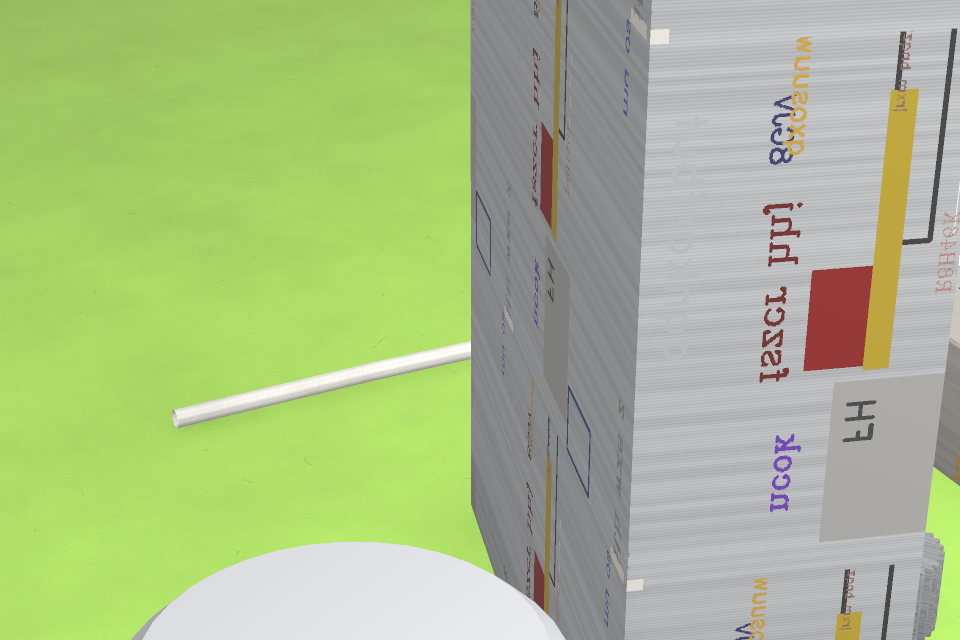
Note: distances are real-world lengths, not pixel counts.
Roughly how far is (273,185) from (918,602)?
36.5 cm

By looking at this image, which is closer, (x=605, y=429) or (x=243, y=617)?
(x=243, y=617)

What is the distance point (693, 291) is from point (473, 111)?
166 millimetres

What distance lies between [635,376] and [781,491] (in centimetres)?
4.0

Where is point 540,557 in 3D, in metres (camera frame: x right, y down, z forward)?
(0.014, 0.056, 0.447)

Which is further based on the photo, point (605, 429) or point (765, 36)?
point (605, 429)

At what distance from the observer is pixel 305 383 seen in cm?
60.4

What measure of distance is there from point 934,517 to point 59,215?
0.364 metres

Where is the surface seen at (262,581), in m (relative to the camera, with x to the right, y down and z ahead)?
(-0.037, 0.044, 0.320)

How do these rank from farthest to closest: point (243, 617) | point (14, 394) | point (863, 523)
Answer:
point (14, 394)
point (863, 523)
point (243, 617)

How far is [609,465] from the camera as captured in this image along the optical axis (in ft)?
1.207

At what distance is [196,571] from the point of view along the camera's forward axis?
0.518 m

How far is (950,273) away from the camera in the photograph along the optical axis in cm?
34.4

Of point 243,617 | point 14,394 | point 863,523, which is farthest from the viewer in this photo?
point 14,394

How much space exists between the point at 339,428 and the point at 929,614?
192 mm

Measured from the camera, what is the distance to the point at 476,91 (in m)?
0.483

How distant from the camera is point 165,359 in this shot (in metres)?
0.630

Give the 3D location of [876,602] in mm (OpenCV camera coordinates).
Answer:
(78, 55, 374)

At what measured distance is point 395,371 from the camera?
24.27 inches

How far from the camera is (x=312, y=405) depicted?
23.70 inches

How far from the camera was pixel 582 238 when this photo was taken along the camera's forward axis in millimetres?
376

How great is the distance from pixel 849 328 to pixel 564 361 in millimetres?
76

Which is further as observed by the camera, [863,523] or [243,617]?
[863,523]
